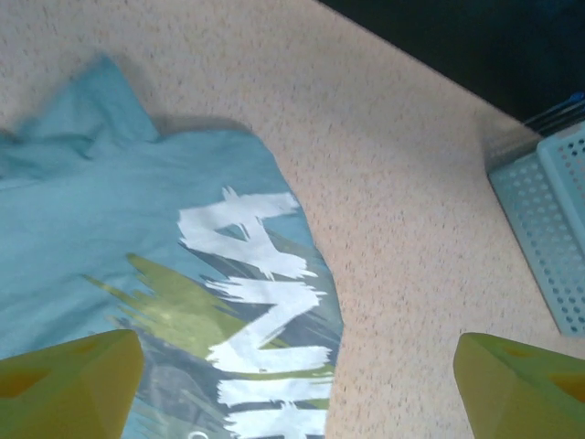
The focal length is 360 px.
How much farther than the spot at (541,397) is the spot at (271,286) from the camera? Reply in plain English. 25.0cm, approximately.
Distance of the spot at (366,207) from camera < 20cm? no
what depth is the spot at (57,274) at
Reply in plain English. The camera is 25.4cm from the spot at (57,274).
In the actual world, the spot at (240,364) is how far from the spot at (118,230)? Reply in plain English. Best guess: 14.4cm.
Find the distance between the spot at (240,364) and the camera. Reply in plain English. I'd say 28.6cm.
